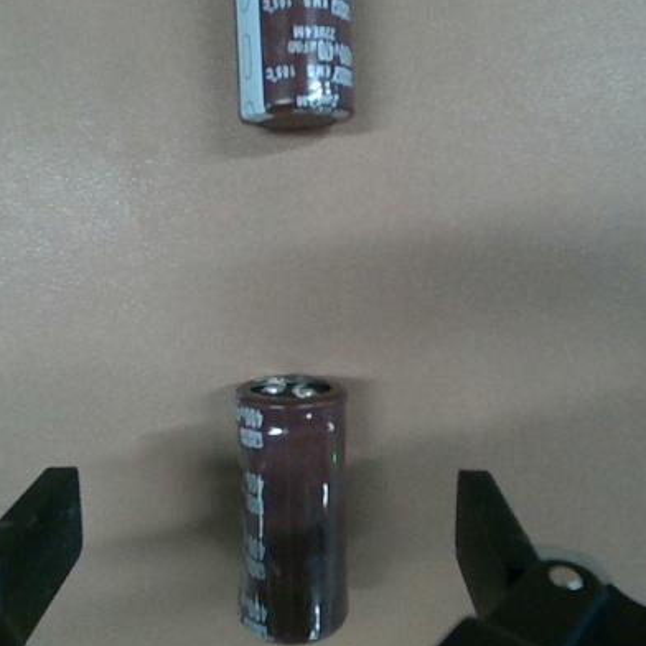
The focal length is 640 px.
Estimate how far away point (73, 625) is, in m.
0.186
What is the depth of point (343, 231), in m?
0.181
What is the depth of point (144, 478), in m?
0.184
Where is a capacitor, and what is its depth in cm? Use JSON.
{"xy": [290, 519], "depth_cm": 15.7}
